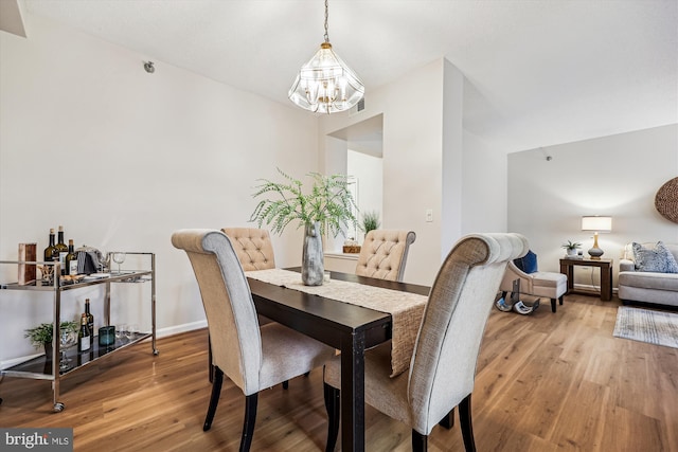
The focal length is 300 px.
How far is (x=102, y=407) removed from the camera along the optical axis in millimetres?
1693

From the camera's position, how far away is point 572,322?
3338 millimetres

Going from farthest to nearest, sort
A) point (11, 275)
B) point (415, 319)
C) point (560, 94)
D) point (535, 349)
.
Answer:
point (560, 94)
point (535, 349)
point (11, 275)
point (415, 319)

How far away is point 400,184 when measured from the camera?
10.1ft

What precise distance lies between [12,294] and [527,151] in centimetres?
694

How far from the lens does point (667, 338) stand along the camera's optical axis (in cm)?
281

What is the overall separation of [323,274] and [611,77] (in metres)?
3.46

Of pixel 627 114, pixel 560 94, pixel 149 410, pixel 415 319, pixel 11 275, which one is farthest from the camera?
pixel 627 114

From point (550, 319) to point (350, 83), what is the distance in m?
3.40

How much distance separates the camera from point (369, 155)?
5.23m

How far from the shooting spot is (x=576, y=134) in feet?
15.6

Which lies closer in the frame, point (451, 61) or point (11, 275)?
point (11, 275)

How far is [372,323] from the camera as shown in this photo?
107 centimetres

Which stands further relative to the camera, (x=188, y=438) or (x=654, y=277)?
(x=654, y=277)

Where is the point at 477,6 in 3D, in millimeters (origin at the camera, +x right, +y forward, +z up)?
(935, 2057, 1483)

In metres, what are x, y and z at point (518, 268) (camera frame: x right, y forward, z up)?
(2.32, 3.94, -0.55)

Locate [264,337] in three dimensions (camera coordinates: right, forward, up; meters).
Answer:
(-0.37, 1.52, -0.56)

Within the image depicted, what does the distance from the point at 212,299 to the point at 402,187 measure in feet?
7.32

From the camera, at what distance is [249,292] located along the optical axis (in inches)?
47.1

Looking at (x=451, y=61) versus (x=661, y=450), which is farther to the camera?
(x=451, y=61)

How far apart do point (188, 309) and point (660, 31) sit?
4.54m

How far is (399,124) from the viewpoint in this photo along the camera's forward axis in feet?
10.1

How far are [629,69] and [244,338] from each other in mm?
3935
